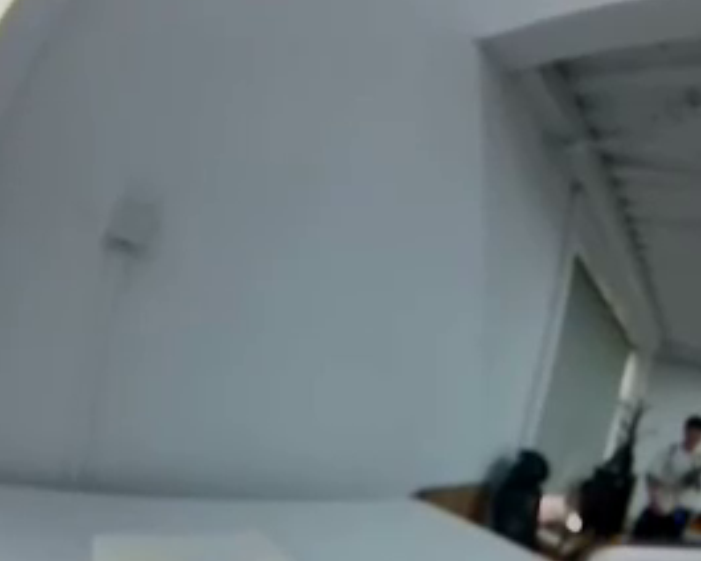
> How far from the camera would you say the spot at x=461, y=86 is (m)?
Around 1.374 meters.
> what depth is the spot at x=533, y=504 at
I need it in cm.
Depth: 158.7 centimeters.
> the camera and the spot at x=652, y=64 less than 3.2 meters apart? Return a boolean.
True
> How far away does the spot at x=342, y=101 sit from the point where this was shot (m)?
It's about 1.026 meters away.
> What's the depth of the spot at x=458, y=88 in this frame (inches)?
That's 53.7 inches.
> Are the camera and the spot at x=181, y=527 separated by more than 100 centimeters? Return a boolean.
False
